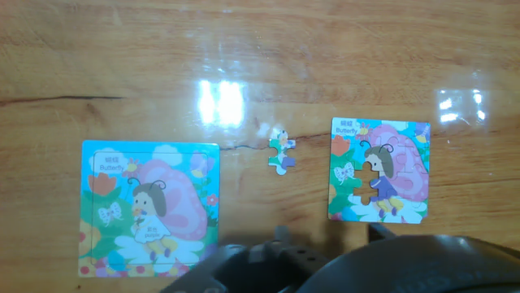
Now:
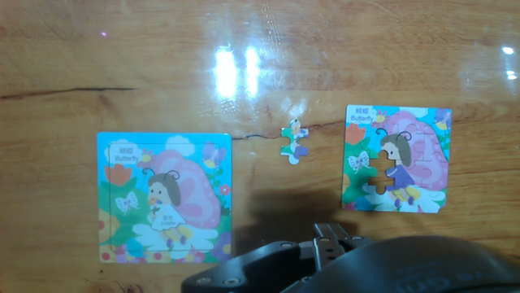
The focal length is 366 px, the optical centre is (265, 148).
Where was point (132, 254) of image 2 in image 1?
[113, 267]
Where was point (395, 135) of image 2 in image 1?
[378, 147]
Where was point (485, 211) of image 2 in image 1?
[465, 222]
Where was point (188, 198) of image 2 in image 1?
[174, 208]
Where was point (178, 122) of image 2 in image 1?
[166, 131]
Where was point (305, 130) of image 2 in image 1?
[293, 141]
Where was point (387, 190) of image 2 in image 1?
[371, 201]
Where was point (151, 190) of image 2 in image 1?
[136, 201]
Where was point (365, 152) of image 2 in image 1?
[350, 163]
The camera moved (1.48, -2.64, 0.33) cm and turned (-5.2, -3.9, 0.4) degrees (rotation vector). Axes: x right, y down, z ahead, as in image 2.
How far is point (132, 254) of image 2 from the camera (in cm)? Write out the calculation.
In image 1: (113, 267)
Lens distortion: small
With the camera's turn undone = (113, 267) rotated by (5.2, 3.9, -0.4) degrees = (145, 230)
Disparity in y = 230 - 254 = -24 px
Pixels from centre = 230 - 148 = 82 px
Depth = (focal length × move down - pixels from centre × move ahead) / disparity = (366 × (-2.64) - 82 × 0.33) / (-24) = (-966.24 - 27.06) / (-24) = -993.3 / (-24) = 41.4 cm
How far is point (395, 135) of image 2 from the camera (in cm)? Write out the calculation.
In image 1: (378, 147)
Lens distortion: small
With the camera's turn undone = (378, 147) rotated by (5.2, 3.9, -0.4) degrees = (406, 112)
Disparity in y = 112 - 135 = -23 px
Pixels from centre = 112 - 148 = -36 px
Depth = (focal length × move down - pixels from centre × move ahead) / disparity = (366 × (-2.64) - (-36) × 0.33) / (-23) = (-966.24 - (-11.88)) / (-23) = -954.36 / (-23) = 41.5 cm
